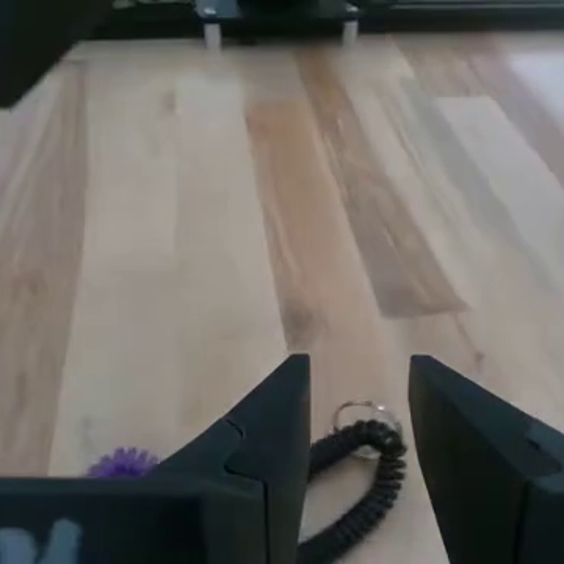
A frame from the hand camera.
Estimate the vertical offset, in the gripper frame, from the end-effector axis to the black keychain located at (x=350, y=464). 2.6 in down.
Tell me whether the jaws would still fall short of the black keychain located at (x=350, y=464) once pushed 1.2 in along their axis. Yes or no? Yes.
